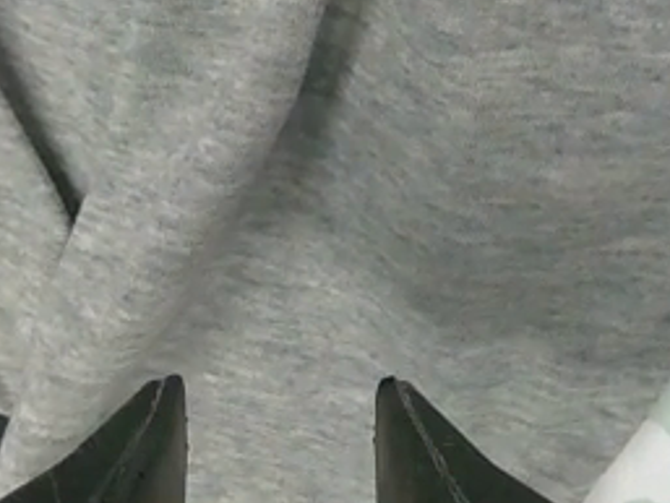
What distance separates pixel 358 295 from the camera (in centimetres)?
18.7

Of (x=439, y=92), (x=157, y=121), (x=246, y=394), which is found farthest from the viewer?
(x=246, y=394)

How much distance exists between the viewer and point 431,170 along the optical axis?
16.2 centimetres

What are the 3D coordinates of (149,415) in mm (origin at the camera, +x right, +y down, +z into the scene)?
(-22, 20, 122)

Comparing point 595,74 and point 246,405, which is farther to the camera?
point 246,405

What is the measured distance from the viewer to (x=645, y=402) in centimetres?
19.2

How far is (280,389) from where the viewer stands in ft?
0.672

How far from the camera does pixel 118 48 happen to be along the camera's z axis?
180mm

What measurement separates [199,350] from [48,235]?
3.8 cm

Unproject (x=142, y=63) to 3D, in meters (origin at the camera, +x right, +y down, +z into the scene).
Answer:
(-0.033, -0.031, 0.172)

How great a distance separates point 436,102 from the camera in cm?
15.3

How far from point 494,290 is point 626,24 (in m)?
0.051

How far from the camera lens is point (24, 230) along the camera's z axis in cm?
20.4

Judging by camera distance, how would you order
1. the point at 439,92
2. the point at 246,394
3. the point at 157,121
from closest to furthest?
the point at 439,92 < the point at 157,121 < the point at 246,394

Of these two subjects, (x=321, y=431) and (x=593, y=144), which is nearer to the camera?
(x=593, y=144)

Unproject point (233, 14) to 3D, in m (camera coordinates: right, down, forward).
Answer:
(-0.016, -0.036, 0.158)

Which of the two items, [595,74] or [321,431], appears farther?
[321,431]

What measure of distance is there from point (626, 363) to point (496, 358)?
23 mm

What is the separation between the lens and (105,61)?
0.183 m

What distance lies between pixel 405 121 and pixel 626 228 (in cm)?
4.2

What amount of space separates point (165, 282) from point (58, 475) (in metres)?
0.078

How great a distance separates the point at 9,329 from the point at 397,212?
91 mm

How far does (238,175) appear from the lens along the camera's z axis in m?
0.164
